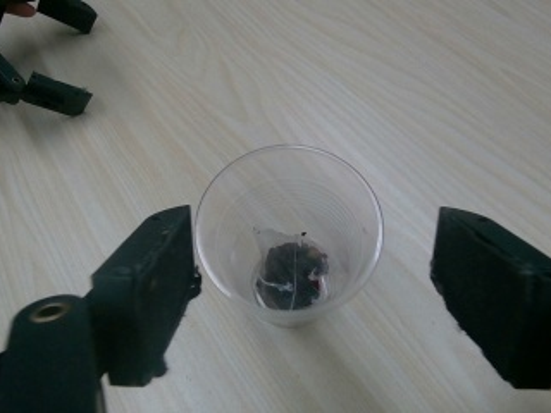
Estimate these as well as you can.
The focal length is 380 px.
Operator: How far is point <179, 114> from where the picture was taken? Spell it out.
Robot: twenty-nine centimetres
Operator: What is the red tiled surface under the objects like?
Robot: It's pale wood grain, not red tile.
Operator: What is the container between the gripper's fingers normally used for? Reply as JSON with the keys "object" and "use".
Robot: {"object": "cup", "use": "holding drinks"}
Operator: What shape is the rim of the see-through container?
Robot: Round
Operator: Please report the distance between the lens and the cup seen at <288, 233>. Spell it out.
Robot: twenty-four centimetres
